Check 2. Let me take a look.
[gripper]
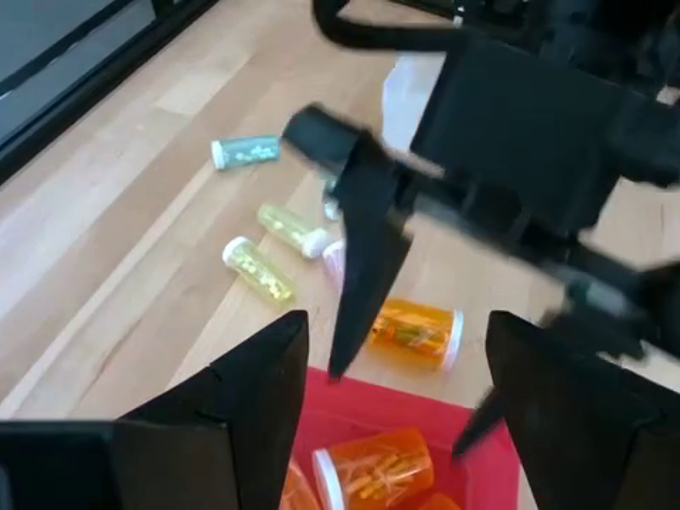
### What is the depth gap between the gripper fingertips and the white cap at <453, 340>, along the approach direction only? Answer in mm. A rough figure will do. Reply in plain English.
In the pointing direction, the distance still to close between the jaws and the white cap at <453, 340> is 190 mm.

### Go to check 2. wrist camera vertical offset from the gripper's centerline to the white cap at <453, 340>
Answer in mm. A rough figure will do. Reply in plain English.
In the wrist view, the vertical jog that puts the tool tip in line with the white cap at <453, 340> is 110 mm down.

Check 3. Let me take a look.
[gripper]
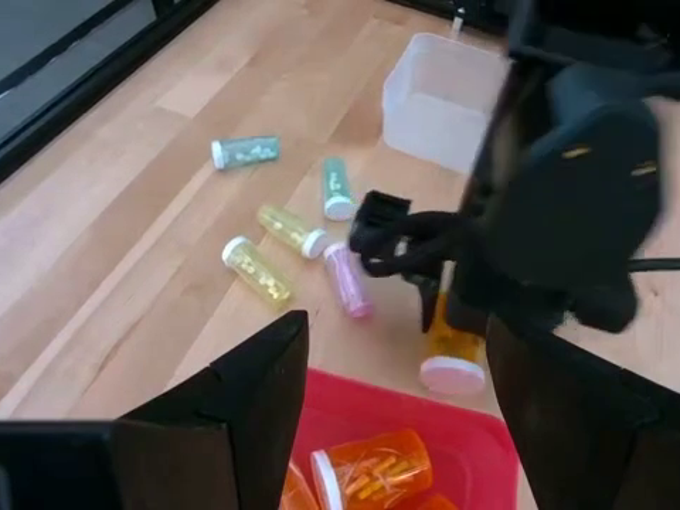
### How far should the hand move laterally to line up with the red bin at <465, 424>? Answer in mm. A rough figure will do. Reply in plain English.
The arm's lateral step to align the jaws with the red bin at <465, 424> is 60 mm right.

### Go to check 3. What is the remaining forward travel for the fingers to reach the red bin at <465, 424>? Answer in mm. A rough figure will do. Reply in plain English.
The forward offset of the red bin at <465, 424> from the gripper's fingertips along the approach axis is 140 mm.

